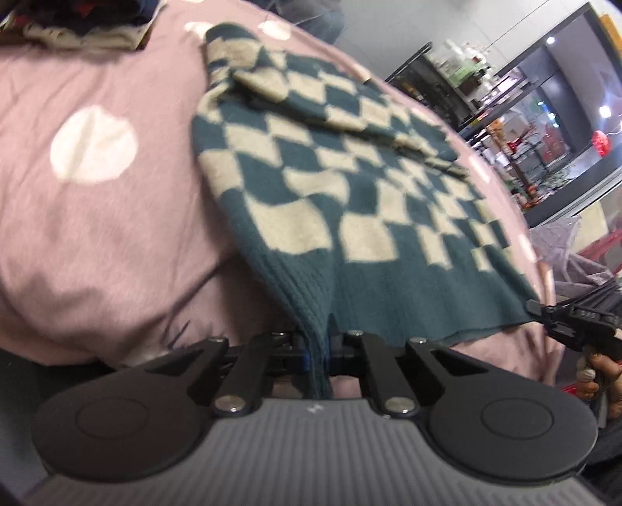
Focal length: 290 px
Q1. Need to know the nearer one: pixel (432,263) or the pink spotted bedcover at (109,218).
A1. Going with the pink spotted bedcover at (109,218).

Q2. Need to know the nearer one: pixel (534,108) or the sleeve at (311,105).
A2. Going with the sleeve at (311,105).

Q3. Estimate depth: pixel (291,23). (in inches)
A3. Roughly 29.7 in from the viewpoint.

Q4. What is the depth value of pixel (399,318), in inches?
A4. About 7.2 in from the camera.

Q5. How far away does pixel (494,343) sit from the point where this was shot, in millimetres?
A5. It's roughly 266 mm from the lens.

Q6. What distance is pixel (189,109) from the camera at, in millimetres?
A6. 208 mm or so.

